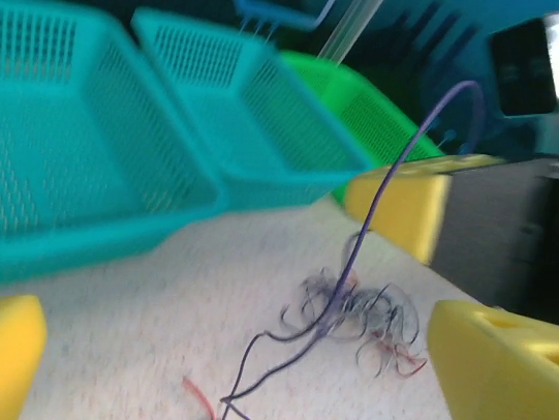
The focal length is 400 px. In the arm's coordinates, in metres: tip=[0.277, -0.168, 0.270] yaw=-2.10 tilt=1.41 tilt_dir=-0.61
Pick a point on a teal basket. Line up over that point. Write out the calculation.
Teal basket: pixel (51, 158)
Going straight down, the gripper lands: below the image
Gap right in the image ~ -0.113 m
Gap up in the image ~ 0.310 m
Image right, in the arm's axes = (cos(yaw), sin(yaw)) = (cos(-2.10), sin(-2.10)) = (-0.505, -0.863)
Image up, in the arm's axes = (-sin(yaw), cos(yaw)) = (0.863, -0.505)
Move = gap right * image right + gap up * image up = -0.113 * (-0.505, -0.863) + 0.310 * (0.863, -0.505) = (0.325, -0.059) m
Goal = tip + move = (0.277, -0.168) + (0.325, -0.059) = (0.602, -0.227) m
Length of the move = sqrt(0.325**2 + (-0.059)**2) = 0.330 m
Lined up already (within 0.02 m)? 0.330 >= 0.02, so no
